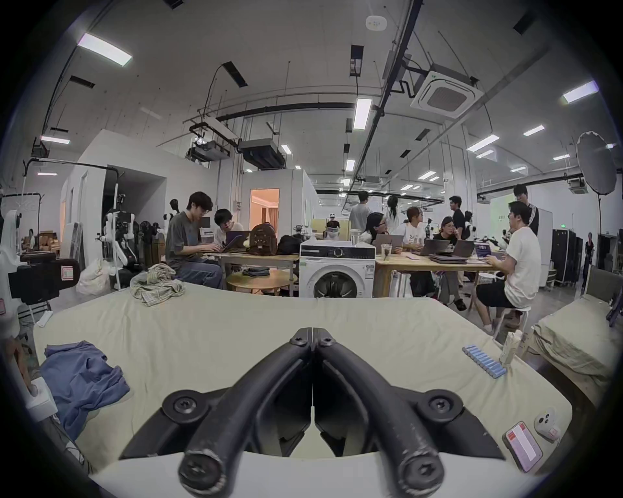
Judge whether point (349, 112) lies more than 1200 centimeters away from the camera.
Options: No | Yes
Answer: No
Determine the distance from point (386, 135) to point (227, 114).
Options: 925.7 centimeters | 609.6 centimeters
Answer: 609.6 centimeters
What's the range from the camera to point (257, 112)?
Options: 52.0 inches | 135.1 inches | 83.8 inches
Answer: 135.1 inches
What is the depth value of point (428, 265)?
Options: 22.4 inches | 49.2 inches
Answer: 49.2 inches
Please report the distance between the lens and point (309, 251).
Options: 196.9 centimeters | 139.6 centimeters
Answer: 139.6 centimeters
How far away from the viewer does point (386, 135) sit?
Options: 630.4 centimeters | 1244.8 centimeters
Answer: 630.4 centimeters
